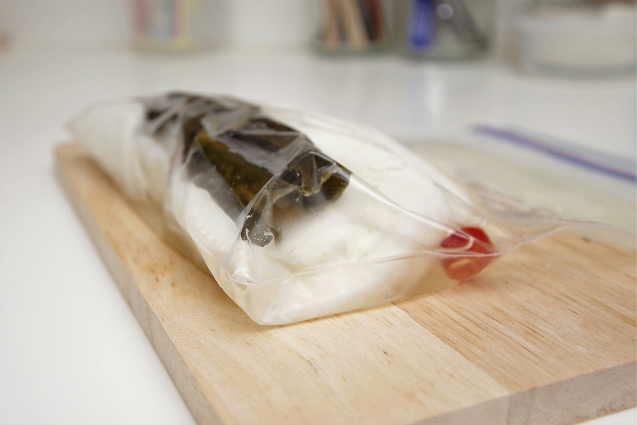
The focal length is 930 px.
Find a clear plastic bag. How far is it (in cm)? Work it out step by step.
Position in the image: (302, 204)
Edges: (69, 127), (611, 231)
Span in pixels = √((611 - 69)² + (231 - 127)²) = 552 px
Real span ≈ 20.4 cm
Depth = focal length × real span / span in pixels = 930 × 20.4 / 552 = 34.4 cm
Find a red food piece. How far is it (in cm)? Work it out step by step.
Position in the image: (466, 262)
Edges: (451, 279), (482, 230)
Span in pixels = √((482 - 451)² + (279 - 230)²) = 58 px
Real span ≈ 2.2 cm
Depth = focal length × real span / span in pixels = 930 × 2.2 / 58 = 35.3 cm
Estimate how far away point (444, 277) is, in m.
0.342
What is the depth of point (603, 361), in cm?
30.0
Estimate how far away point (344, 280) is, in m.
0.328
